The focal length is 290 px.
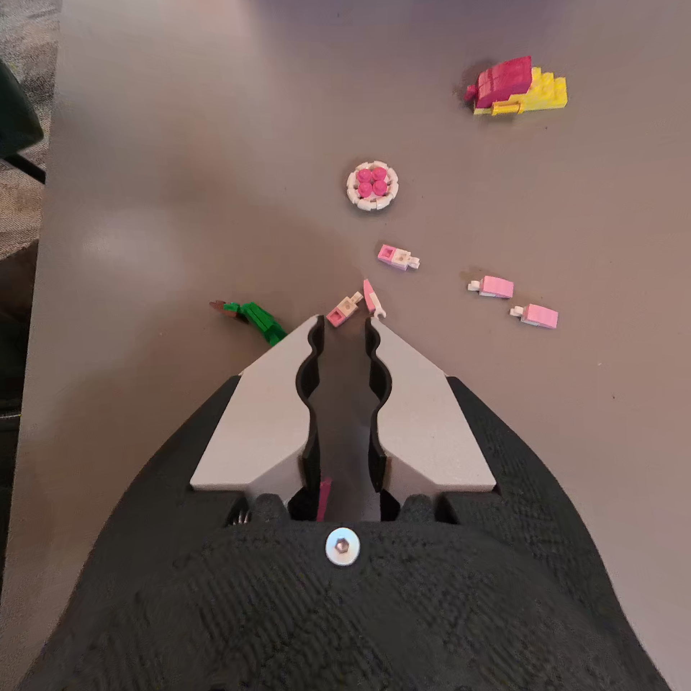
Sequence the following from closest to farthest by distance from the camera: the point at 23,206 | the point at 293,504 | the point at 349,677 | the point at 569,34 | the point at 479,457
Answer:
the point at 349,677
the point at 479,457
the point at 293,504
the point at 569,34
the point at 23,206

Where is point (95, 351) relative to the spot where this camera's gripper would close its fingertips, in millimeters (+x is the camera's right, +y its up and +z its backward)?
(-148, -17, -19)

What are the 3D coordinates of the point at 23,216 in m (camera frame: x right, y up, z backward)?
(-1.165, 0.469, -1.050)

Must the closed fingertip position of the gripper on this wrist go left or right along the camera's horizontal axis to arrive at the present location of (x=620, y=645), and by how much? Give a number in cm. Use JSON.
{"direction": "right", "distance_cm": 4.1}

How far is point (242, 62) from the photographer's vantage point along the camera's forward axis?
0.629ft

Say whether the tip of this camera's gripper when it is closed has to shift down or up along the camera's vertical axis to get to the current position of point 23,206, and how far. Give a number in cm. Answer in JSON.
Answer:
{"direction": "up", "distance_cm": 49.2}

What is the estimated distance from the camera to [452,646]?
0.040m

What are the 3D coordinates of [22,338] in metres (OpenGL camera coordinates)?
(-0.260, 0.006, -0.234)

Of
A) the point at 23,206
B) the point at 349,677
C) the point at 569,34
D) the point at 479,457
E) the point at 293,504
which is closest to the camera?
the point at 349,677

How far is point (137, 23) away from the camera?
20.7cm

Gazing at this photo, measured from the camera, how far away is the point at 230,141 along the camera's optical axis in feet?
0.603

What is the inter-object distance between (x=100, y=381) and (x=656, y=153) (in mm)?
330

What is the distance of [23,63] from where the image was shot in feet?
3.952

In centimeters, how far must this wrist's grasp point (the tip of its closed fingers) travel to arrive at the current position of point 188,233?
11.3

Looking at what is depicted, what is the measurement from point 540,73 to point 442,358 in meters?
0.164

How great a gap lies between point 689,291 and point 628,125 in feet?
0.310

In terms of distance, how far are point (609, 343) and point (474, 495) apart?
13.3 cm

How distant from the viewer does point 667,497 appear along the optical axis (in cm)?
12.9

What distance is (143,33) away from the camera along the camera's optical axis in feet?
0.673

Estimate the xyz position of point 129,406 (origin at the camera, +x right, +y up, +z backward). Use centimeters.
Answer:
(-12.3, -3.5, -16.5)

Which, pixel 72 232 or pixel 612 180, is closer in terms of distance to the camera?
pixel 612 180

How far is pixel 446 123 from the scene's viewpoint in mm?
169

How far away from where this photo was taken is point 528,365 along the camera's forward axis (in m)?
0.144

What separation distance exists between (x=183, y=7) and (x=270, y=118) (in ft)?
0.390

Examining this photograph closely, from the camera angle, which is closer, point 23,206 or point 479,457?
point 479,457

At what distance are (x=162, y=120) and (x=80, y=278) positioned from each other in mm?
116

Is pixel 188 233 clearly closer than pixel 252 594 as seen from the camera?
No
